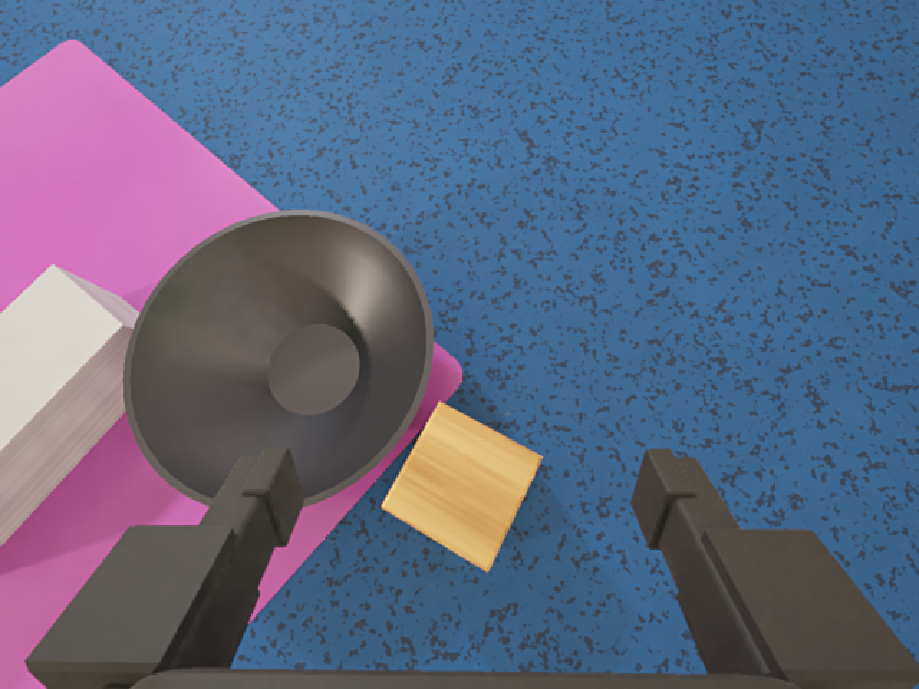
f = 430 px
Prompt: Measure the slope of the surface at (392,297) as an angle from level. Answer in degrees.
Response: 46

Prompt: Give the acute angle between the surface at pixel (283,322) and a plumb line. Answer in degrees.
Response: 50

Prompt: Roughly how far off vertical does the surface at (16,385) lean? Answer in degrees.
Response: 90

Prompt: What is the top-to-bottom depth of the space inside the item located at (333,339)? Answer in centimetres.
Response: 4

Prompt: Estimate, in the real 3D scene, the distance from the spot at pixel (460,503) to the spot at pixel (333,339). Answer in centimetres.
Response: 12

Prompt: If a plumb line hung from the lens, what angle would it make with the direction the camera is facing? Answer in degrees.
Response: 17

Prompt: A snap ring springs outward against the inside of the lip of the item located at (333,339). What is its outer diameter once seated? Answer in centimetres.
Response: 13

